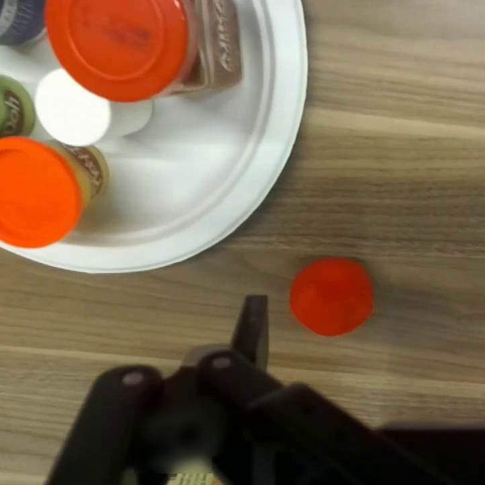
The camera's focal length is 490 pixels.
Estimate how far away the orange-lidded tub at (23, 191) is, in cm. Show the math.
Real size ≈ 5.0 cm
Edges: (27, 247), (41, 142)
Apparent size = √((41 − 27)² + (247 − 142)²) = 106 px
Distance from the camera = focal length × real size / apparent size = 490 × 5.0 / 106 = 23.1 cm
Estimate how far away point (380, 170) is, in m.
0.271
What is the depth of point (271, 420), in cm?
8.8
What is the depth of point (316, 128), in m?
0.264
